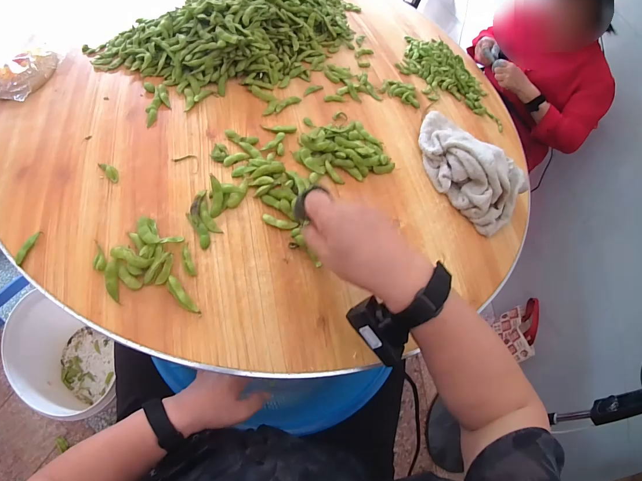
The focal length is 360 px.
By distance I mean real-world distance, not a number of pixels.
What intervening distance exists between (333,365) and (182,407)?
171 millimetres

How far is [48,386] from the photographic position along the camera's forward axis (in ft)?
2.241

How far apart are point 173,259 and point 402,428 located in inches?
42.71

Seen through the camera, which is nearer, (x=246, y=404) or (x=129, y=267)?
(x=129, y=267)

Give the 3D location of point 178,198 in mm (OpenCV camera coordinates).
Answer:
(-169, -51, 398)

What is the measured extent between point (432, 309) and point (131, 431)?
0.320 meters

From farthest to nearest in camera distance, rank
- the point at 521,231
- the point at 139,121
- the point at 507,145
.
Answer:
the point at 507,145
the point at 521,231
the point at 139,121

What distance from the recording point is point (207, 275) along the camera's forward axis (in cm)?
37.2

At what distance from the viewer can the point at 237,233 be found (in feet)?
1.323

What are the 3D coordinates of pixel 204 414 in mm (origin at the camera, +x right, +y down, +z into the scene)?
(-118, 187, 333)

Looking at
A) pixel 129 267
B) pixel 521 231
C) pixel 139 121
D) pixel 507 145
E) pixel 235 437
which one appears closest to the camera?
pixel 129 267

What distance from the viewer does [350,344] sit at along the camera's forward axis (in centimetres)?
39.1

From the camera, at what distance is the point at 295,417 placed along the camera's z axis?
42.7cm

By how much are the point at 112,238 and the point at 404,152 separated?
449 mm

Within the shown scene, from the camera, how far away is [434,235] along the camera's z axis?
1.651ft

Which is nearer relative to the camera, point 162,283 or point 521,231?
point 162,283

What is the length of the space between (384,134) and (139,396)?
0.590m

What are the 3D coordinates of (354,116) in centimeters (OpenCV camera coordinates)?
(5.9, -20.2, 55.9)

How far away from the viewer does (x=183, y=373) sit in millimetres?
430

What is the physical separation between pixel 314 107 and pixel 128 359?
529mm

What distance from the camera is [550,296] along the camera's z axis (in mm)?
1226

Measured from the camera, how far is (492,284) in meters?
0.504

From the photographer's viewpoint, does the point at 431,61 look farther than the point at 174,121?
Yes
